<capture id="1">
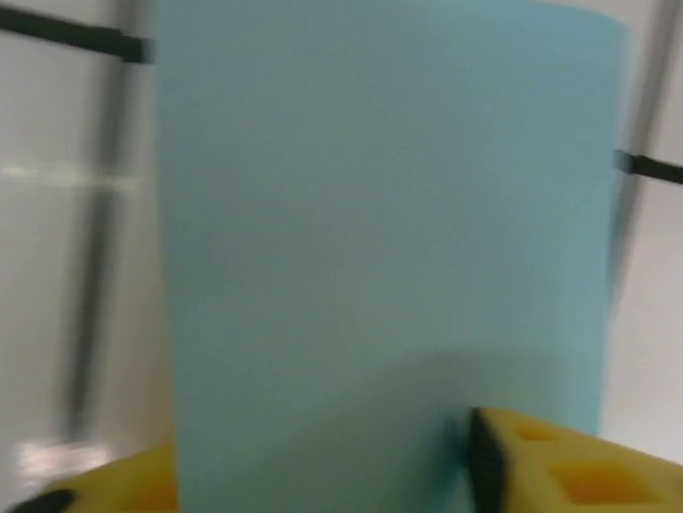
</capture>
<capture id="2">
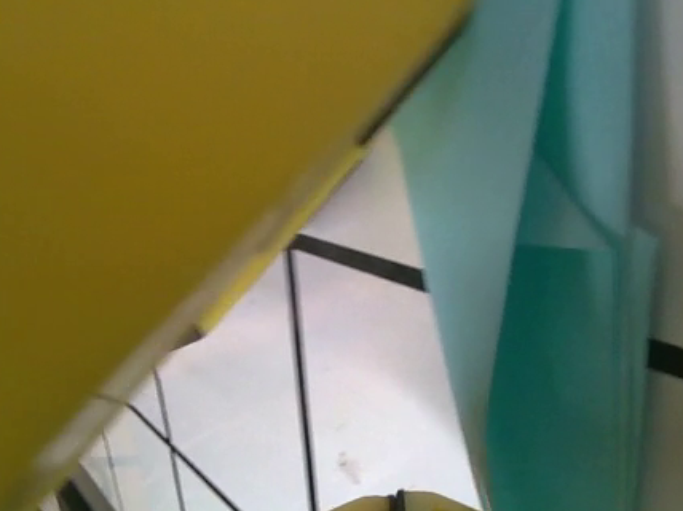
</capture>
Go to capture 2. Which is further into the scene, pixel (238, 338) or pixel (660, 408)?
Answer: pixel (238, 338)
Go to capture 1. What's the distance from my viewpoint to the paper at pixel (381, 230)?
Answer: 4 inches
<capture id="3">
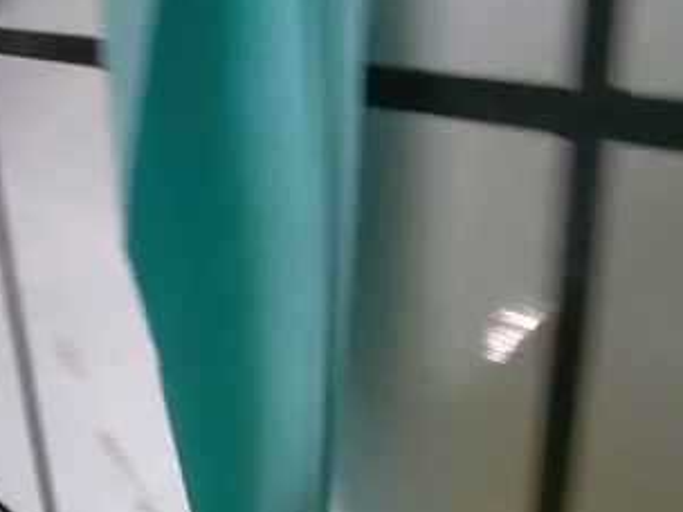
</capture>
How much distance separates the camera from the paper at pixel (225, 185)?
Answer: 3 inches
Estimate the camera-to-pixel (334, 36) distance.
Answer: 3 inches
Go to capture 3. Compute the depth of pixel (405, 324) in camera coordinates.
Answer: 4 inches
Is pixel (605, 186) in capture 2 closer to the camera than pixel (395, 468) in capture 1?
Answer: yes
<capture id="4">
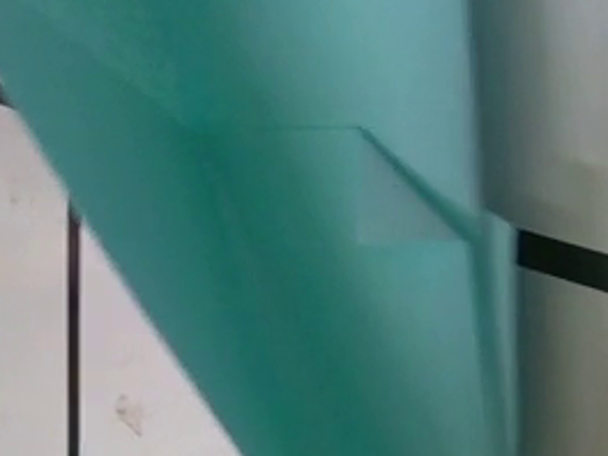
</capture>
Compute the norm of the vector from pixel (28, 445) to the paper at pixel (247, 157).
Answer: 4 inches
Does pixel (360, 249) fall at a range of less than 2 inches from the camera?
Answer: no
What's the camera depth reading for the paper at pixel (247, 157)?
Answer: 5 inches
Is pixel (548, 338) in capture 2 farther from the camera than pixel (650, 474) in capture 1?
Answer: yes
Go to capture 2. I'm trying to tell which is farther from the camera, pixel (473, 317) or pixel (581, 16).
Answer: pixel (473, 317)
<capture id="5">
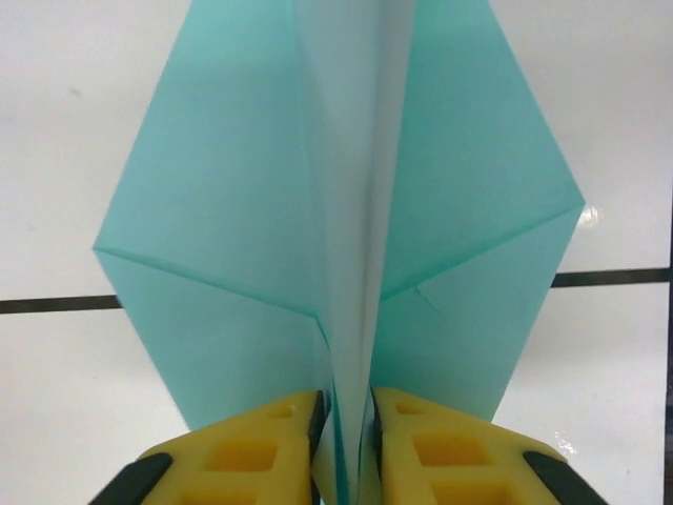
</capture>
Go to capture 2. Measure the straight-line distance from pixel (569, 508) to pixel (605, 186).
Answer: 2 inches
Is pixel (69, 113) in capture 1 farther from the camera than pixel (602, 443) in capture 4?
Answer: no
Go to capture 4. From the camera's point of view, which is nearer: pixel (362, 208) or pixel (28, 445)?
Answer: pixel (362, 208)
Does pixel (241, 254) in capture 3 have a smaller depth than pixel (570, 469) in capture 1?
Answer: no
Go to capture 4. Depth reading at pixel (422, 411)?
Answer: 4 inches
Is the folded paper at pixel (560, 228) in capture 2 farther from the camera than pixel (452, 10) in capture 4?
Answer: no
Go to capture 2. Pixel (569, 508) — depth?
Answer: 3 inches
